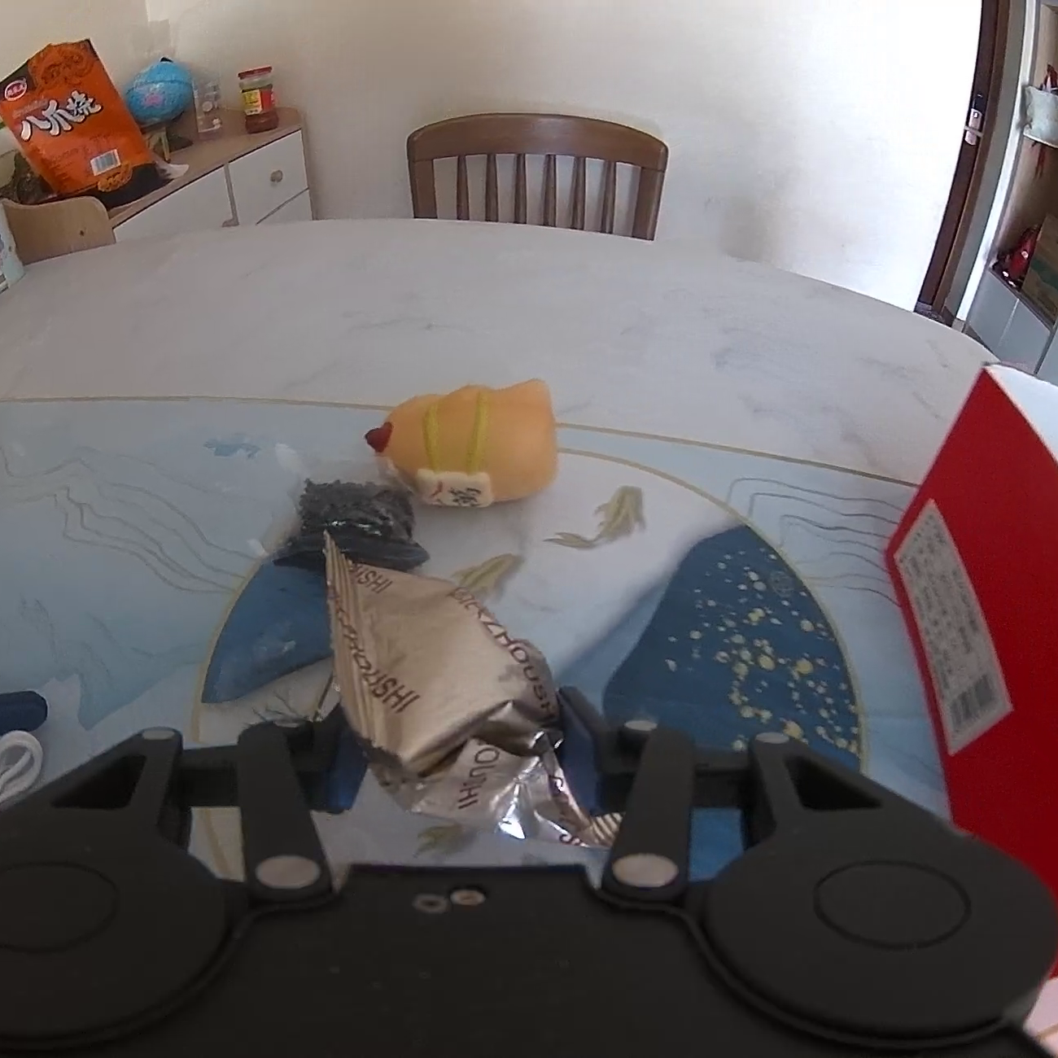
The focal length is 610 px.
> Give me the width of the yellow plush toy located at (x=475, y=446), please.
A: 16.3 cm
B: 4.6 cm
C: 10.7 cm
D: 7.0 cm
B
> how long the yellow plush toy located at (x=475, y=446) in real life
A: 6.5 cm
B: 12.6 cm
C: 3.3 cm
D: 1.7 cm
A
> Straight-line distance, the foil wrapper located at (x=452, y=710) to the yellow plush toy located at (x=475, y=446)?
A: 13.3 cm
B: 3.1 cm
C: 1.5 cm
D: 6.4 cm
A
